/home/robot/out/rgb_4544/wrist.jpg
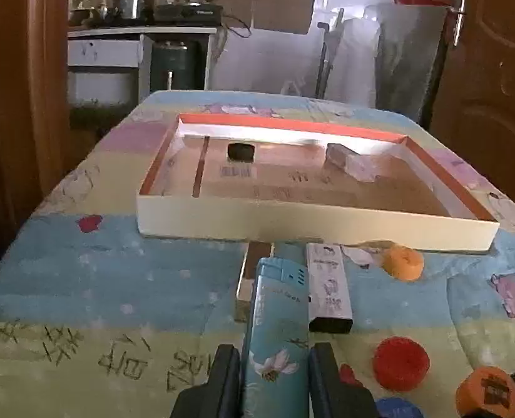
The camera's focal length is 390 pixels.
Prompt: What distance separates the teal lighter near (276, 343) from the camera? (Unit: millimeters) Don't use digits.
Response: one hundred twenty-two millimetres

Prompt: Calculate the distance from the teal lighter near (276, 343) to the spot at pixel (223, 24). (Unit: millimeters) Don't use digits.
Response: two thousand two hundred fourteen millimetres

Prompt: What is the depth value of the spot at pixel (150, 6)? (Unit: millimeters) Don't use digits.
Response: one thousand six hundred eighty-seven millimetres

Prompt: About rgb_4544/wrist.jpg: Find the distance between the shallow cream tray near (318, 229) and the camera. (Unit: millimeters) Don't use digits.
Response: two hundred eighty-two millimetres

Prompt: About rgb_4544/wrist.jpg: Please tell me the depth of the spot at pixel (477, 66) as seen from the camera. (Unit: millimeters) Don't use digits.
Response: nine hundred forty-four millimetres

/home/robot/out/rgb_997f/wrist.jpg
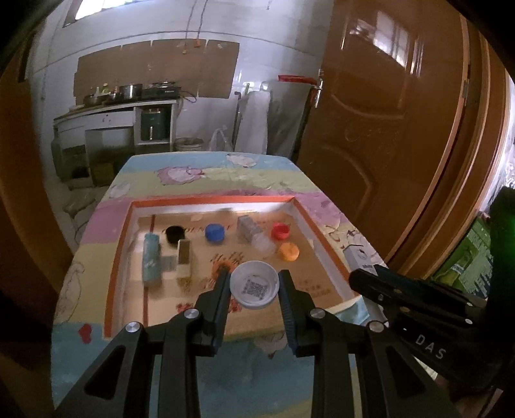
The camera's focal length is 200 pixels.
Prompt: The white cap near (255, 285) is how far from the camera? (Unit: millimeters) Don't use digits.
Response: one hundred sixteen millimetres

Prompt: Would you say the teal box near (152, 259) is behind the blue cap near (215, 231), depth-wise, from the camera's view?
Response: no

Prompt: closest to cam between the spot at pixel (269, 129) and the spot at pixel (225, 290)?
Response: the spot at pixel (225, 290)

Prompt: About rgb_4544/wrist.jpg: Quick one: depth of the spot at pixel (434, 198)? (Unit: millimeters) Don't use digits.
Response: three hundred ninety-one millimetres

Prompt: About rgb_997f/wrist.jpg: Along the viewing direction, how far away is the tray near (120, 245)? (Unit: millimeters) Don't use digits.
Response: two hundred eighteen millimetres

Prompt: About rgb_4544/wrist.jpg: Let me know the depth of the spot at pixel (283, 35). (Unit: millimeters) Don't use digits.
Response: two thousand one hundred three millimetres

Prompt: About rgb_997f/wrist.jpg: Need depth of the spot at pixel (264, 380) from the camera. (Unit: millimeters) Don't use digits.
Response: one hundred fifty-three millimetres

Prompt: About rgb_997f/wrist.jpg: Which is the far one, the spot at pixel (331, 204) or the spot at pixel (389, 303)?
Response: the spot at pixel (331, 204)

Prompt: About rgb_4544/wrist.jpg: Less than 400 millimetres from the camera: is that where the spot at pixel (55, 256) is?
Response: yes

